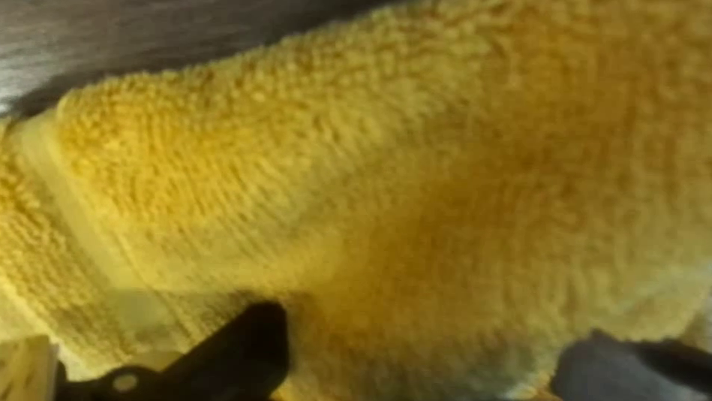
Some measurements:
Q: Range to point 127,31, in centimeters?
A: 11.1cm.
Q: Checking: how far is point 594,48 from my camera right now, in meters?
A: 0.105m.
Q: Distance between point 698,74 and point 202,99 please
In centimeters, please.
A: 9.2cm.
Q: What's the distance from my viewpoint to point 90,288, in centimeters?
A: 12.7cm.
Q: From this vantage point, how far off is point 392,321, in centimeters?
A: 12.2cm.
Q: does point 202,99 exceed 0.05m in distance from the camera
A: Yes.
